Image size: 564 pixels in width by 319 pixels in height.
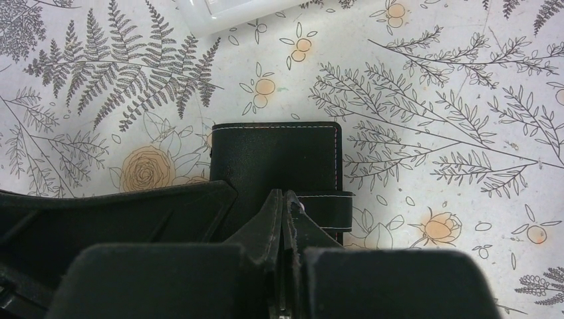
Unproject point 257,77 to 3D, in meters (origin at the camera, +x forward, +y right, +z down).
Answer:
(0.187, -0.018, -0.055)

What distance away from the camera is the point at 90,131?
7.95 inches

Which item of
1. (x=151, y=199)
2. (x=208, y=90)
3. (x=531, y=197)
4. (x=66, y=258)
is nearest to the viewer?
(x=66, y=258)

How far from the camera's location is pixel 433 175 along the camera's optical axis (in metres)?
0.16

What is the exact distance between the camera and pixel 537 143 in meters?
0.15

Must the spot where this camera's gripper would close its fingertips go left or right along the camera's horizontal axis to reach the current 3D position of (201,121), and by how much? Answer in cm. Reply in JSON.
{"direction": "left", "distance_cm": 5.4}

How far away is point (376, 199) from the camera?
0.17 metres

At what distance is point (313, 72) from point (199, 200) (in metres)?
0.10

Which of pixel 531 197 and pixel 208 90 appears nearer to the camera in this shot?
pixel 531 197

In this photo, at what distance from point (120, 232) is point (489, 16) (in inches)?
8.96

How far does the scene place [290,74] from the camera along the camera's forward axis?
18.3 cm

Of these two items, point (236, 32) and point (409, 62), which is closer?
point (409, 62)

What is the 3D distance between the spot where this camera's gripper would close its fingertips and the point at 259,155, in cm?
3.1

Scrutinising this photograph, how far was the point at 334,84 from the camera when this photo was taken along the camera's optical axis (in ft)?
0.58

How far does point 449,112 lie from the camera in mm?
164

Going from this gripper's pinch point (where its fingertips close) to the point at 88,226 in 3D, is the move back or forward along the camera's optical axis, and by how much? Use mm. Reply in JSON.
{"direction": "back", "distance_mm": 37}

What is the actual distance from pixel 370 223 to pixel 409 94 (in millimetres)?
79

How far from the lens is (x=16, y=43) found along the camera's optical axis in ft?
0.73

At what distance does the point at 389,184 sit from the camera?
164 mm

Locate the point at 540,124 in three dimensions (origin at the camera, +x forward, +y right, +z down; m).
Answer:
(0.156, 0.140, -0.021)

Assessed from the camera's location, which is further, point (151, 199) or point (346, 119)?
point (346, 119)

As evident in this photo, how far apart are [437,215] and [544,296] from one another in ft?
0.20

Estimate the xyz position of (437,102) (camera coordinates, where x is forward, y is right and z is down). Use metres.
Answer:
(0.166, 0.089, -0.035)

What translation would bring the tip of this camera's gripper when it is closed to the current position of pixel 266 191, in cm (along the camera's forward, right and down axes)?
(1.3, -1.0, -0.2)

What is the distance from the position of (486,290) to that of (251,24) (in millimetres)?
199

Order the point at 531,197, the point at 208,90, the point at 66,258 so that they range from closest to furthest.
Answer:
the point at 66,258, the point at 531,197, the point at 208,90

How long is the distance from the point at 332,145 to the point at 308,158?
0.049 ft
